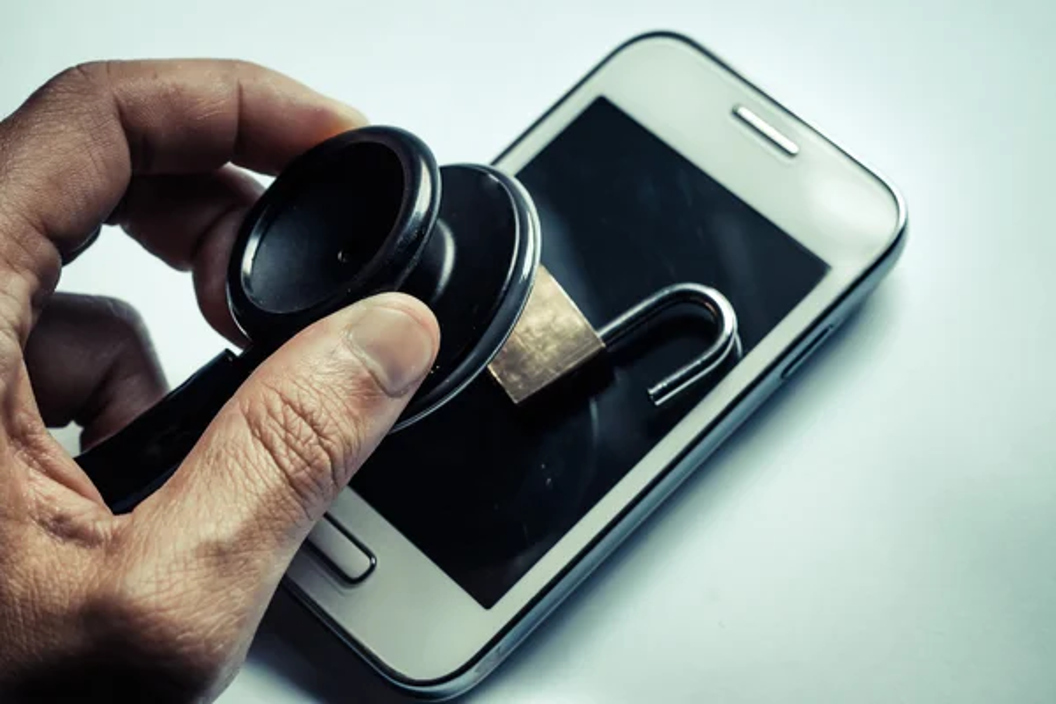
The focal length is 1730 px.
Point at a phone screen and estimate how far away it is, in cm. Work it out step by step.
Location: (599, 419)
Opposite edges: (440, 567), (708, 176)
Span in the image = √((708 − 440)² + (567 − 176)²) = 474 px
True span ≈ 7.9 cm
Distance = focal length × true span ÷ span in the image = 1730 × 7.9 ÷ 474 = 28.8 cm
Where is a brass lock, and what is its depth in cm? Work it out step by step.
Location: (579, 344)
Opposite edges: (495, 356), (736, 328)
Span in the image = √((736 − 495)² + (356 − 328)²) = 243 px
True span ≈ 4.0 cm
Distance = focal length × true span ÷ span in the image = 1730 × 4.0 ÷ 243 = 28.5 cm
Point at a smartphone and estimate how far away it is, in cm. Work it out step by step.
Location: (604, 446)
Opposite edges: (377, 667), (789, 113)
Span in the image = √((789 − 377)² + (667 − 113)²) = 690 px
True span ≈ 11.5 cm
Distance = focal length × true span ÷ span in the image = 1730 × 11.5 ÷ 690 = 28.8 cm
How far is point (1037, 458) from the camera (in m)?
0.283
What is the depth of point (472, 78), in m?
0.326
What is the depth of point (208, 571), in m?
0.235
